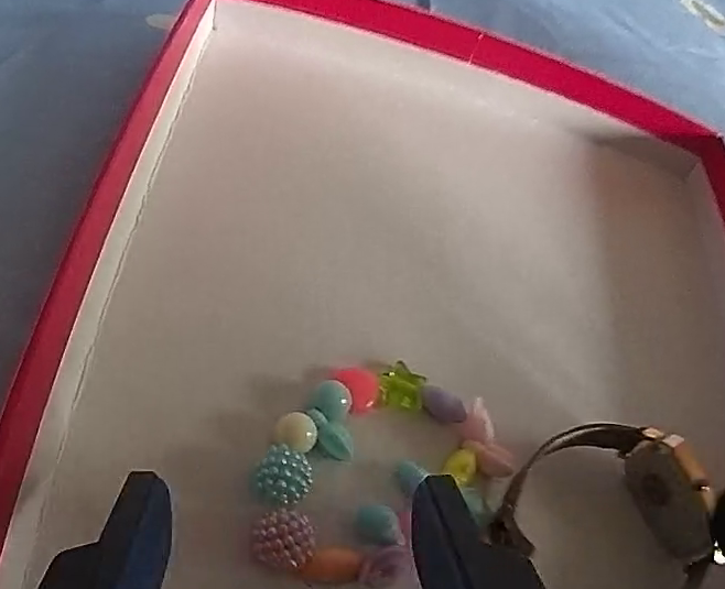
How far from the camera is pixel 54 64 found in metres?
0.19

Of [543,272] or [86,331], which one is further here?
[543,272]

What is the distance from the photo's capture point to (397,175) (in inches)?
8.34

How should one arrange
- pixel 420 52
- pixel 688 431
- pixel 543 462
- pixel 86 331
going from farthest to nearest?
1. pixel 420 52
2. pixel 688 431
3. pixel 543 462
4. pixel 86 331

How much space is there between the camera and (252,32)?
223 mm

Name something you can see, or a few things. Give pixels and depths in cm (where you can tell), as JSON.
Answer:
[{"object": "pastel bead bracelet", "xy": [300, 477]}, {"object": "gold watch", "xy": [658, 494], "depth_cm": 16.3}, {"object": "shallow red-rimmed box", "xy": [92, 268], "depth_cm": 14.3}]

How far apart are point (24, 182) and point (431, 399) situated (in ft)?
0.39

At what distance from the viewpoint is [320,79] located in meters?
0.23

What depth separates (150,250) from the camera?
17.0 centimetres

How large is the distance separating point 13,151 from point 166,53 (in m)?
0.05

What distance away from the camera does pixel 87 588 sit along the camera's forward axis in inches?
3.11

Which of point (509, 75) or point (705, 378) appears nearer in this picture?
point (705, 378)

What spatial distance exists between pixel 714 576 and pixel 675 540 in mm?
22

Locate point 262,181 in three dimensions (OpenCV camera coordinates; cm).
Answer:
(-2.9, -3.3, 19.4)

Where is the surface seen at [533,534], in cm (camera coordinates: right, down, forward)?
(4.3, 5.8, 15.7)

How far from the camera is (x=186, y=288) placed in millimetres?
167

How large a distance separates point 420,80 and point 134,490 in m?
0.18

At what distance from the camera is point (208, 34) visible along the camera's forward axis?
0.712 feet
